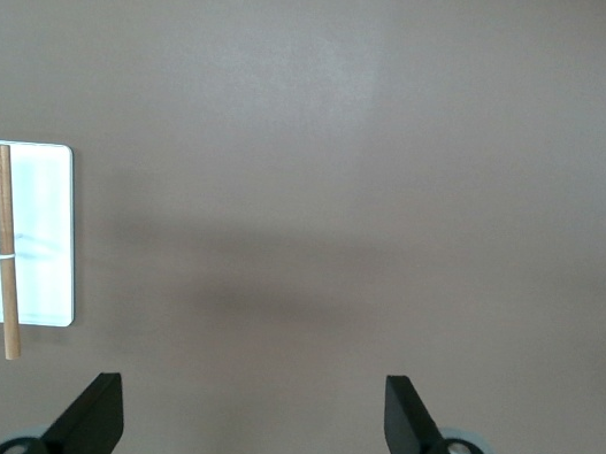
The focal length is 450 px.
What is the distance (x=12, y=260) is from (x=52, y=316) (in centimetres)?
14.2

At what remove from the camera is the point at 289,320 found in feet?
1.966

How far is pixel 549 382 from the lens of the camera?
63.5 cm

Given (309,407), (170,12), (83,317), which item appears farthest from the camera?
(309,407)

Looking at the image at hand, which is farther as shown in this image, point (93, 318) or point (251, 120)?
point (93, 318)

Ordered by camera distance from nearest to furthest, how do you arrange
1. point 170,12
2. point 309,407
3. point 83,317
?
point 170,12 → point 83,317 → point 309,407

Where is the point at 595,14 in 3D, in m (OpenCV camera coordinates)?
(0.350, -0.255, 0.539)

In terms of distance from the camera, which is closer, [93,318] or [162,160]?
[162,160]

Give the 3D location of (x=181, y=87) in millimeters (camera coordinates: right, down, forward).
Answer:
(-149, -170, 533)

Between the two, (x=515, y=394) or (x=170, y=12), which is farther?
(x=515, y=394)

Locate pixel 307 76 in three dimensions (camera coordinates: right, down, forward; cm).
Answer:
(0.5, -18.3, 53.8)

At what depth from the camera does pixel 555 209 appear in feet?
1.921

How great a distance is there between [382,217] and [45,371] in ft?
1.649

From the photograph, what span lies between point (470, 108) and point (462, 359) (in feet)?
1.098

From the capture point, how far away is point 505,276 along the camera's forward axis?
1.971 ft

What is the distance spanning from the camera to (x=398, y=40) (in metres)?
0.534

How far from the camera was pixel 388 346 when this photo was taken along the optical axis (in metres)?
0.613

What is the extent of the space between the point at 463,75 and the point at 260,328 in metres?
0.413

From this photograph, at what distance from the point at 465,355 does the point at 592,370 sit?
0.181 m

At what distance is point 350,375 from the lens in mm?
620

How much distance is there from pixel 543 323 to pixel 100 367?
0.606 m

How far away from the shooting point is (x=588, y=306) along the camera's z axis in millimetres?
614

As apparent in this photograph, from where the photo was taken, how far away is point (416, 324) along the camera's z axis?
609mm
